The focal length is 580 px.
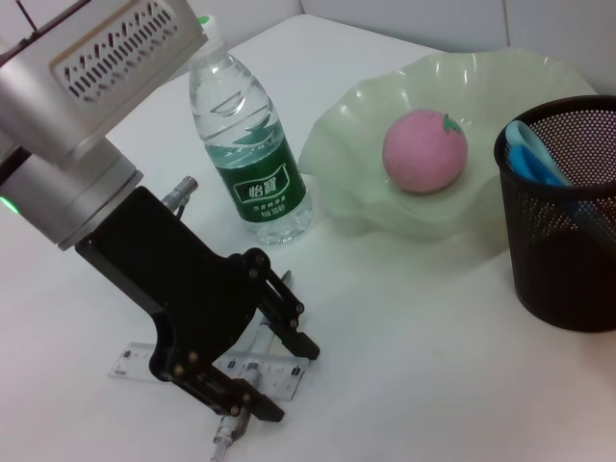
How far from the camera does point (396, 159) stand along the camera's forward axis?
1.441 ft

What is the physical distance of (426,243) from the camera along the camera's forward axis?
419 mm

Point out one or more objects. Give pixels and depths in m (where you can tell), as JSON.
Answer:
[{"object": "thin silver pen", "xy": [228, 438], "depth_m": 0.337}, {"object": "bottle", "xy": [252, 155], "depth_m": 0.415}, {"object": "ruler", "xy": [145, 362]}]

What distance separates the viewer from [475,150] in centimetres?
48.0

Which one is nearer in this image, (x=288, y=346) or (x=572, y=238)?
(x=572, y=238)

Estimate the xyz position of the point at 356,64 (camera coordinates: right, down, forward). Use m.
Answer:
(0.049, -0.197, 0.686)

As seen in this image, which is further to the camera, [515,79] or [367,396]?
[515,79]

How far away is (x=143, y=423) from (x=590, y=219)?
0.286 m

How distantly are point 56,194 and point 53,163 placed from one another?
2.3 centimetres

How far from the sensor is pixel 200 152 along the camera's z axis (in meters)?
0.638

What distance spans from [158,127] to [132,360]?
1.257 ft

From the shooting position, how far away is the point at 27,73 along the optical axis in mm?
216

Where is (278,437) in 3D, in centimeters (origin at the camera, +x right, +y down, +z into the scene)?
(-2.1, 11.7, 33.4)

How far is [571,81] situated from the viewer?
431 millimetres

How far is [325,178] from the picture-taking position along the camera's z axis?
17.53 inches

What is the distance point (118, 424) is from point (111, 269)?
0.529 ft

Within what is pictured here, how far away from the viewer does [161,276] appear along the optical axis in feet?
0.896

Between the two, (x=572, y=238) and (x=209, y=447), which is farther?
(x=209, y=447)
